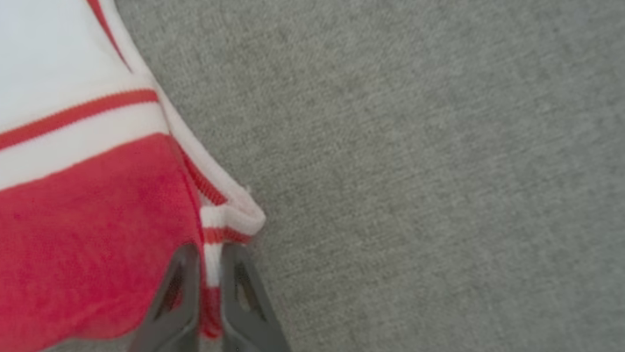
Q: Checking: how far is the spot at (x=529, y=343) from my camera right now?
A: approx. 9.8 centimetres
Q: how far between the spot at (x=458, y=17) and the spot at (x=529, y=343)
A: approx. 7.3 centimetres
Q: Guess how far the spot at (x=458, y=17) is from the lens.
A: approx. 10.9 centimetres
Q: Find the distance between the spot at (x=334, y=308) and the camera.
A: approx. 9.8 centimetres
